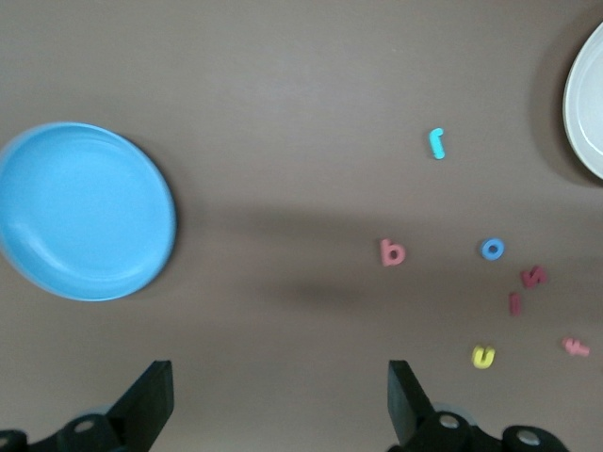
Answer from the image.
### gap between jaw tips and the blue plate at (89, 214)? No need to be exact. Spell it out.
Fourteen inches.

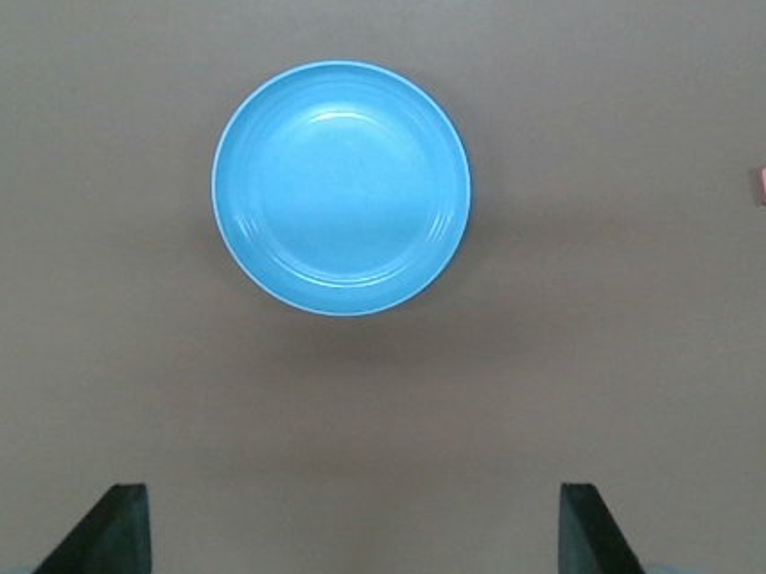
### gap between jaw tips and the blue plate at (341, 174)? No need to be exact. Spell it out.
Sixteen inches.

